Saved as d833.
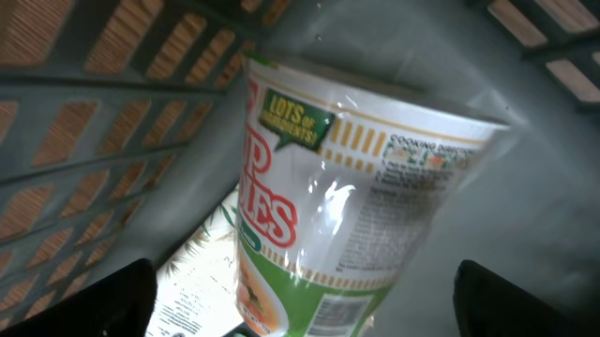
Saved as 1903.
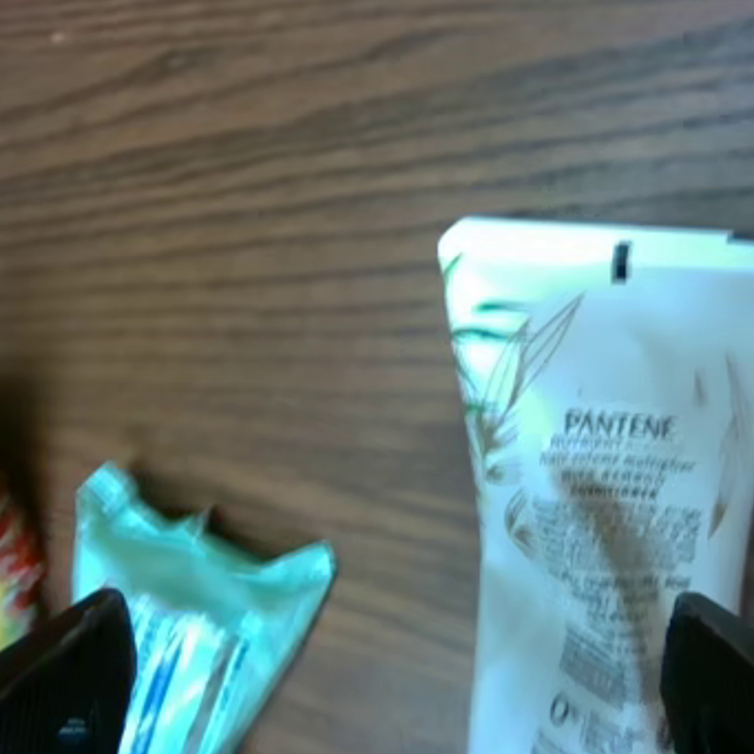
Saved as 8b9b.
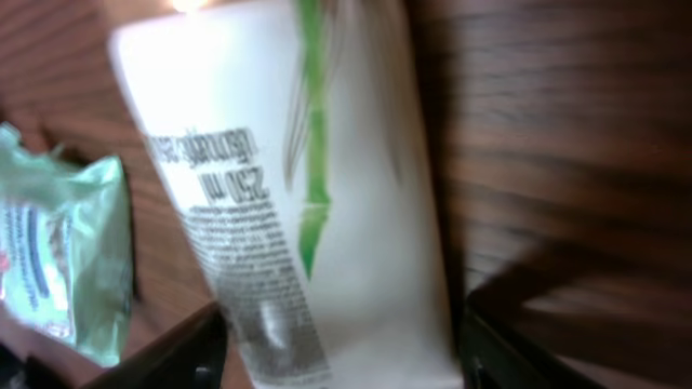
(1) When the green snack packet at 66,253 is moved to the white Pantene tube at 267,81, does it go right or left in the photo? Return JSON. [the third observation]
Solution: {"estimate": "right"}
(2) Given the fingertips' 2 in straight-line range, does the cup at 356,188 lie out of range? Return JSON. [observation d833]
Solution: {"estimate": false}
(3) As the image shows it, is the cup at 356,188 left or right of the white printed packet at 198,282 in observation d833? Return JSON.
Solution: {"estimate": "right"}
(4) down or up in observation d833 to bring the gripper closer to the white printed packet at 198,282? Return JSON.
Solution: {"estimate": "down"}
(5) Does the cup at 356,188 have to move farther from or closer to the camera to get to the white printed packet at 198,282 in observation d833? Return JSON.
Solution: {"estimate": "farther"}
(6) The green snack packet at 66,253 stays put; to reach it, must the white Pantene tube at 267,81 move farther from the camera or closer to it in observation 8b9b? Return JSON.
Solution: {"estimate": "farther"}
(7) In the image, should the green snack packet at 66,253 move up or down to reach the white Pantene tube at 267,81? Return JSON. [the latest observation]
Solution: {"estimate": "up"}
